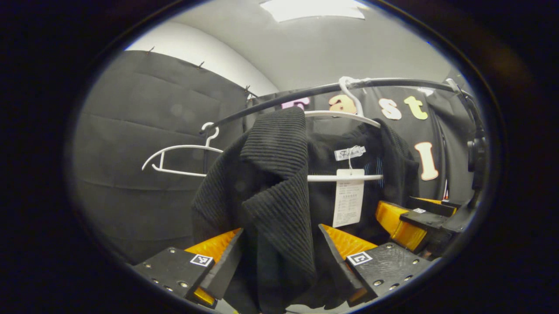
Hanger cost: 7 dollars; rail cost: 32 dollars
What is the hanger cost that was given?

7 dollars

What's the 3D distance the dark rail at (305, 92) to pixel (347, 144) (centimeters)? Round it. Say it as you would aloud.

Fifteen centimetres.

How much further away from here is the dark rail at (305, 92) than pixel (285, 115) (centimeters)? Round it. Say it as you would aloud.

Eleven centimetres.

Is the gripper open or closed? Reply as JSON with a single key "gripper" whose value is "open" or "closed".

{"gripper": "open"}

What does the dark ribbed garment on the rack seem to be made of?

Knitted fabric

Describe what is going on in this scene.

A wide-angle camera looks past gripper fingers with orange-yellow parts at a dark ribbed garment on a white hanger. The hanger hangs from a dark rail, with an empty white hanger to its left. Behind are black curtains, with colourful letters on the right.

